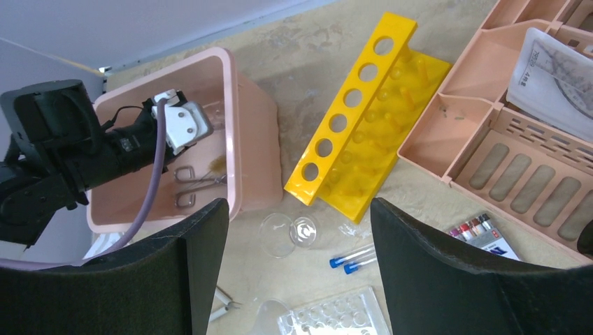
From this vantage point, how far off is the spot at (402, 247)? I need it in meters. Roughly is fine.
0.10 meters
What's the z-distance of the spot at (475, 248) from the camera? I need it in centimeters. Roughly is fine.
9 centimeters
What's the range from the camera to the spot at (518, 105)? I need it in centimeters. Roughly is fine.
24 centimeters
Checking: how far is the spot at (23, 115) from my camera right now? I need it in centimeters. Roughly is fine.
28 centimeters
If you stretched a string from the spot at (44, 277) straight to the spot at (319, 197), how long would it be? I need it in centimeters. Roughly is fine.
40 centimeters
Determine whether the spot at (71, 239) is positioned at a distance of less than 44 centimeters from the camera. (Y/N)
N
